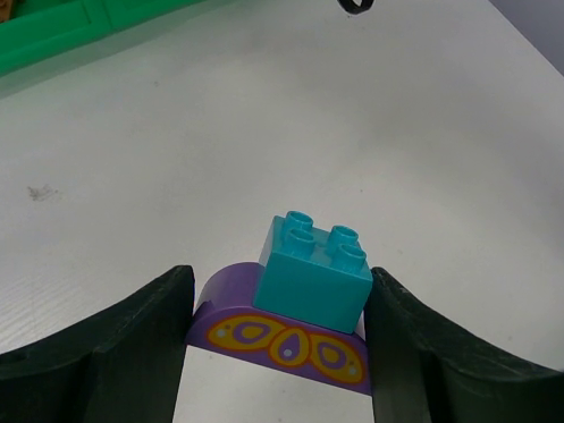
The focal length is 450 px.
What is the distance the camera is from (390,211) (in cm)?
42.2

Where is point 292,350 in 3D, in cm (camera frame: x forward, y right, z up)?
(13.1, 0.3, -4.2)

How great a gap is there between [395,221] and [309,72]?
18.0 cm

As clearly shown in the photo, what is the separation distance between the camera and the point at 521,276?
1.427 feet

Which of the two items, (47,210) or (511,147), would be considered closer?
(47,210)

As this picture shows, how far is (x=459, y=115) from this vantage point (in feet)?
1.657

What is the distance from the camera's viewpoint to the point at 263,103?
16.93 inches

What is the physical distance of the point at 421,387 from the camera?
2.97 inches

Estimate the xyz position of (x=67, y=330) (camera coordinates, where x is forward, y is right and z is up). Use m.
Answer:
(0.092, -0.045, -0.025)

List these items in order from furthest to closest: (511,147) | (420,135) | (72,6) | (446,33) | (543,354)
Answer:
(446,33) > (511,147) > (420,135) > (543,354) > (72,6)

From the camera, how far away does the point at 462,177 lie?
467 millimetres

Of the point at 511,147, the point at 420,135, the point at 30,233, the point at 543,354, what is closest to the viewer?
the point at 30,233

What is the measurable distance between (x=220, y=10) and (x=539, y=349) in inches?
18.10

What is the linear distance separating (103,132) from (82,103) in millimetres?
32

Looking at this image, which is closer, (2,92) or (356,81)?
(2,92)

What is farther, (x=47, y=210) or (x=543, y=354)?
(x=543, y=354)

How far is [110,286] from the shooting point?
32.2cm

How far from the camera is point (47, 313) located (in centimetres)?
30.3

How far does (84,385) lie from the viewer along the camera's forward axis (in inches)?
2.84

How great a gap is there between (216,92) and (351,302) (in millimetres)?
334

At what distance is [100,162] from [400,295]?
30.8 cm

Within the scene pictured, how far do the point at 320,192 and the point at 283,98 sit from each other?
0.105m

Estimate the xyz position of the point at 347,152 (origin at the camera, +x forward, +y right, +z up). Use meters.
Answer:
(0.435, 0.064, 0.057)
